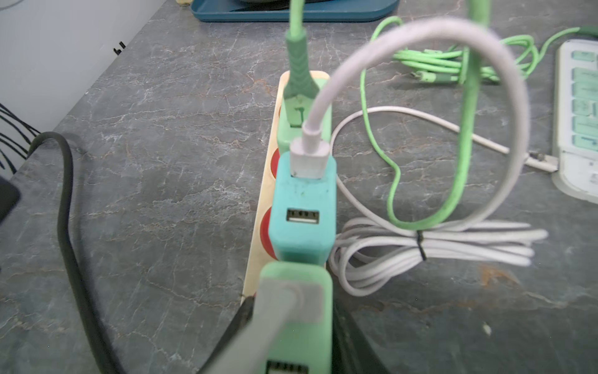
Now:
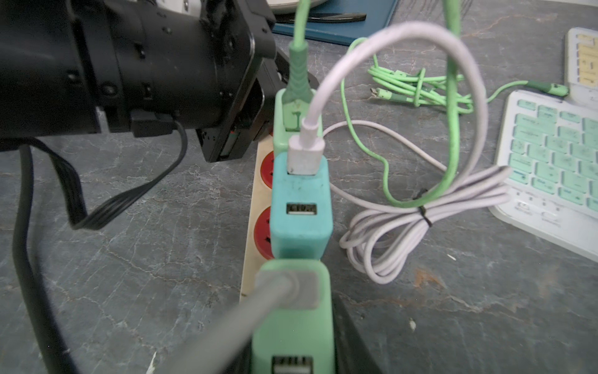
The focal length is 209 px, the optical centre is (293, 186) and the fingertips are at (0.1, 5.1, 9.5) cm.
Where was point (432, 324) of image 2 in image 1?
[510, 327]
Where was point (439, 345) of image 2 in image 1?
[523, 349]
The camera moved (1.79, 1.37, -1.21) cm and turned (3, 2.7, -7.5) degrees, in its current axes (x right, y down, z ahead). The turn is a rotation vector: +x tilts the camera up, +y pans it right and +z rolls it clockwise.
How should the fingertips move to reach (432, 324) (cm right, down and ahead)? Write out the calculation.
Match in image 1: (510, 327)
Lens distortion: small
Corrected for the turn = (510, 327) rotated by (-3, -2.7, 7.5) degrees = (478, 363)
Parallax in x = 478 − 432 = 46 px
Pixels from centre = 478 − 293 = 185 px
Depth = (focal length × move right − pixels from centre × move ahead) ÷ parallax = (209 × 1.79 − 185 × (-1.21)) ÷ 46 = (374.11 − (-223.85)) ÷ 46 = 597.96 ÷ 46 = 13.0 cm
Right of the camera ≈ 8.7 cm
Down from the camera ≈ 8.0 cm
Offset = (right, down, depth) − fingertips = (8.7, 8.0, 13.0) − (0.1, 5.1, 9.5) = (8.6, 2.9, 3.5) cm
Would the fingertips close on that exact spot? no
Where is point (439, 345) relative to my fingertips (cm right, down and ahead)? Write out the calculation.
Match in image 1: (523, 349)
Lens distortion: small
Corrected for the turn = (523, 349) rotated by (-3, -2.7, 7.5) degrees = (489, 387)
Parallax in x = 489 − 439 = 50 px
Pixels from centre = 489 − 293 = 196 px
Depth = (focal length × move right − pixels from centre × move ahead) ÷ parallax = (209 × 1.79 − 196 × (-1.21)) ÷ 50 = (374.11 − (-237.16)) ÷ 50 = 611.27 ÷ 50 = 12.2 cm
Right of the camera ≈ 8.6 cm
Down from the camera ≈ 8.7 cm
Offset = (right, down, depth) − fingertips = (8.6, 8.7, 12.2) − (0.1, 5.1, 9.5) = (8.5, 3.6, 2.7) cm
Would the fingertips close on that exact spot? no
